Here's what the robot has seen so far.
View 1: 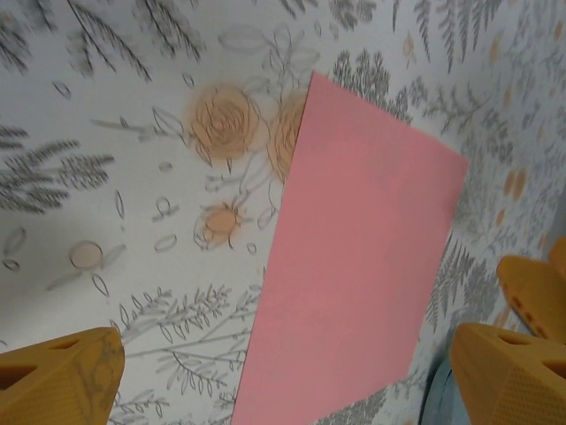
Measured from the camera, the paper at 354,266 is 0.209 m away.
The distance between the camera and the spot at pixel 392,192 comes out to 0.218 m.
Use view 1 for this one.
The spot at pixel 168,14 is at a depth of 0.107 m.
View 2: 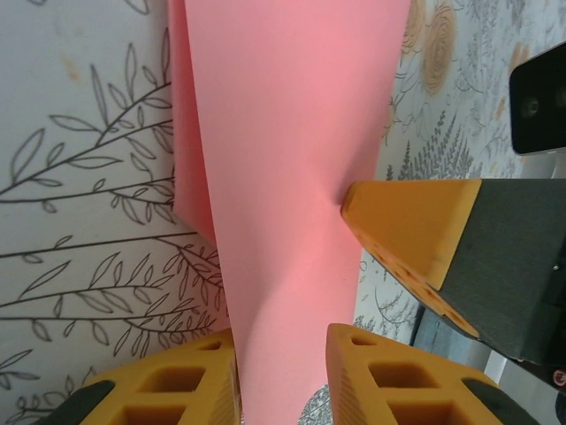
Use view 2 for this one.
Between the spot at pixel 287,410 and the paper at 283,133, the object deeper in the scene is the spot at pixel 287,410.
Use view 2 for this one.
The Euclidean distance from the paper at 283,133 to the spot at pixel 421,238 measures 0.052 m.
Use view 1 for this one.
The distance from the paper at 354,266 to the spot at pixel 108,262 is 0.140 m.
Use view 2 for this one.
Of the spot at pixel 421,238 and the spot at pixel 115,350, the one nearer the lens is the spot at pixel 115,350.
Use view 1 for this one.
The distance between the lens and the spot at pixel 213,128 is 0.127 m.
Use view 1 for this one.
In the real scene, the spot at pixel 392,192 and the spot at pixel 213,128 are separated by 0.133 m, point to point.
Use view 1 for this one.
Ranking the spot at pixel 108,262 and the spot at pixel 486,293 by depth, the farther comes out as the spot at pixel 486,293.
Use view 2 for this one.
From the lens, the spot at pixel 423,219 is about 0.105 m away.
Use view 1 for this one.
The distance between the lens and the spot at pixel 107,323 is 0.117 m.
